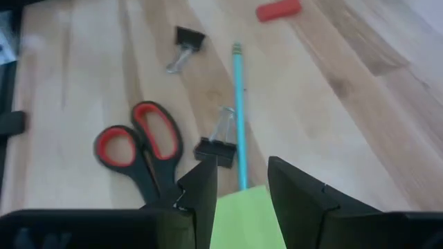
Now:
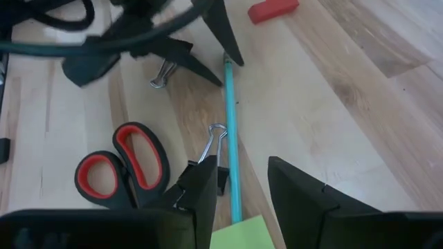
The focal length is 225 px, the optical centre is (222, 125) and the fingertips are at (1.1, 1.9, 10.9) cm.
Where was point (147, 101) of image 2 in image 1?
[161, 83]
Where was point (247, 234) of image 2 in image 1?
[252, 199]
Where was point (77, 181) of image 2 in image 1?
[95, 151]
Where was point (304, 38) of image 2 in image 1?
[305, 38]
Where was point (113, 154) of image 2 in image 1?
[130, 129]
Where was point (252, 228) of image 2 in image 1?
[257, 195]
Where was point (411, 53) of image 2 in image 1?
[394, 57]
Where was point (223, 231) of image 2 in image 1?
[229, 197]
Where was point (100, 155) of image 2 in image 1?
[117, 129]
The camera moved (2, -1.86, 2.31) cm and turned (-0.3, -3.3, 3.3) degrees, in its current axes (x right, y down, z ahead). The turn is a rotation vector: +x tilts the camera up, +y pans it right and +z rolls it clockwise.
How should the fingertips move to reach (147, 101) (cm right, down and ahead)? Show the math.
Match in image 1: (161, 83)
Lens distortion: small
Without the rotation = (161, 83) rotated by (0.3, 3.3, -3.3) degrees = (172, 86)
Shift in x = 172 - 147 = 25 px
Pixels from centre = 172 - 222 = -50 px
Depth = (focal length × move right - pixels from centre × move ahead) / shift = (225 × 2 - (-50) × 2.31) / 25 = (450 - (-115.5)) / 25 = 565.5 / 25 = 22.6 cm
Right of the camera = (x - centre x) × depth / focal length = (147 - 222) × 22.6 / 225 = -7.5 cm
Down from the camera = (y - centre y) × depth / focal length = (101 - 125) × 22.6 / 225 = -2.4 cm
Offset = (right, down, depth) - fingertips = (-7.5, -2.4, 22.6) - (1.1, 1.9, 10.9) = (-8.6, -4.3, 11.7) cm
Is that point where the fingertips would close? no
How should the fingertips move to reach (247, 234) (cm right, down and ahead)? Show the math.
Match in image 1: (252, 199)
Lens distortion: small
Without the rotation = (252, 199) rotated by (0.3, 3.3, -3.3) degrees = (269, 196)
Shift in y = 196 - 234 = -38 px
Pixels from centre = 196 - 125 = 71 px
Depth = (focal length × move down - pixels from centre × move ahead) / shift = (225 × (-1.86) - 71 × 2.31) / (-38) = (-418.5 - 164.01) / (-38) = -582.51 / (-38) = 15.3 cm
Right of the camera = (x - centre x) × depth / focal length = (247 - 222) × 15.3 / 225 = 1.7 cm
Down from the camera = (y - centre y) × depth / focal length = (234 - 125) × 15.3 / 225 = 7.4 cm
Offset = (right, down, depth) - fingertips = (1.7, 7.4, 15.3) - (1.1, 1.9, 10.9) = (0.6, 5.5, 4.4) cm
Is that point where the fingertips would close? no
